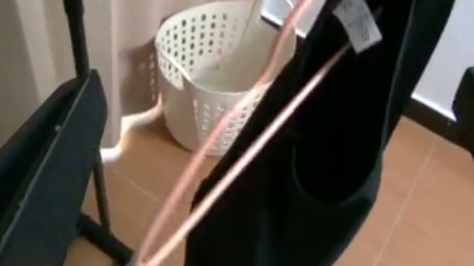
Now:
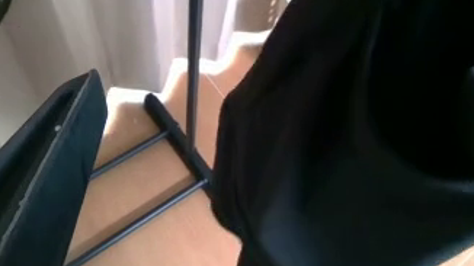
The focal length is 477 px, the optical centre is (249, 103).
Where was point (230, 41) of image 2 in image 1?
[121, 127]
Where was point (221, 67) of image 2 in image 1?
[119, 153]
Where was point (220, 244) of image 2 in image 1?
out of view
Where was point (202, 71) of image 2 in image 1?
[105, 161]
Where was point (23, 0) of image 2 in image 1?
out of view
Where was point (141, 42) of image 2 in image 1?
hidden
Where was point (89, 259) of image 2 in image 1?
out of view
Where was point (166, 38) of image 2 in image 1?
hidden
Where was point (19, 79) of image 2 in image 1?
out of view
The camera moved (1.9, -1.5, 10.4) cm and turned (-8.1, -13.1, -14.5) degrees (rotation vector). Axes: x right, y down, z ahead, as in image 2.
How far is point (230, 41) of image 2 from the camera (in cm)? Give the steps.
Match in image 1: (121, 127)
Lens distortion: small
Corrected for the turn = (121, 127) rotated by (8.1, 13.1, 14.5) degrees = (238, 42)
Disparity in x = 238 - 230 = 8 px, too small to triangulate
Estimated depth: about 135.5 cm
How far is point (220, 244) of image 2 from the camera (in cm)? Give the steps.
Match in image 1: out of view, so can't triangulate
Estimated depth: about 108.9 cm
